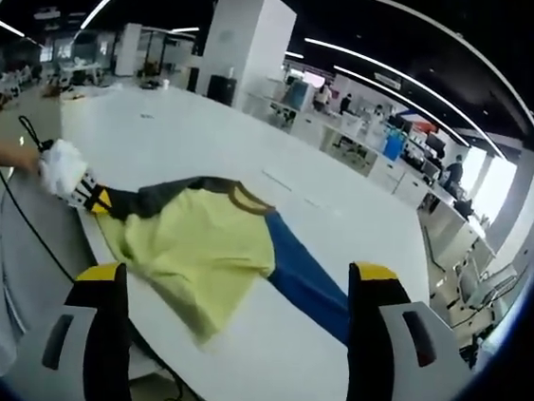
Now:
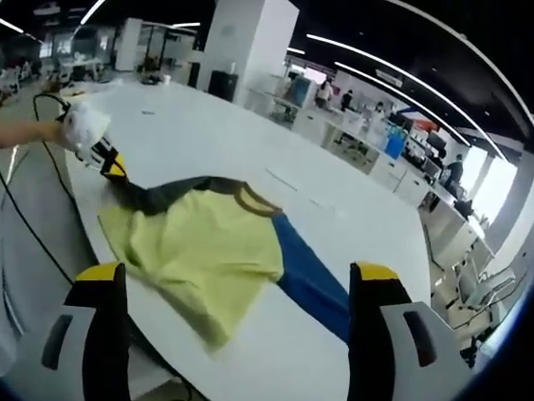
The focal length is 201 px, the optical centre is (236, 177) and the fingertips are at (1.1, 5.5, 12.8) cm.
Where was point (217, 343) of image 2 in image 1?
[206, 335]
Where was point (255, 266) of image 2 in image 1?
[246, 261]
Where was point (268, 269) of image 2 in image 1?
[260, 264]
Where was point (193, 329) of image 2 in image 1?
[183, 321]
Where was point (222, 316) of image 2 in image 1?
[212, 310]
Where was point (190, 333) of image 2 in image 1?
[179, 324]
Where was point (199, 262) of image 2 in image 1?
[191, 257]
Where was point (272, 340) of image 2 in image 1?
[263, 335]
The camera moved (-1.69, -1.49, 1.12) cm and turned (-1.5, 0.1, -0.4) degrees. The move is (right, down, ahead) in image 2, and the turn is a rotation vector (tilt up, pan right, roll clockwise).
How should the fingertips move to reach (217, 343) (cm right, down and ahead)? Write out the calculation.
Match in image 1: (206, 335)
Lens distortion: too large to triangulate
Depth ≈ 21.0 cm
Right of the camera ≈ -2.7 cm
Down from the camera ≈ 23.1 cm
Offset = (right, down, depth) - fingertips = (-2.7, 23.1, 21.0) - (1.1, 5.5, 12.8) = (-3.8, 17.6, 8.2) cm
Would the fingertips close on that exact spot? no
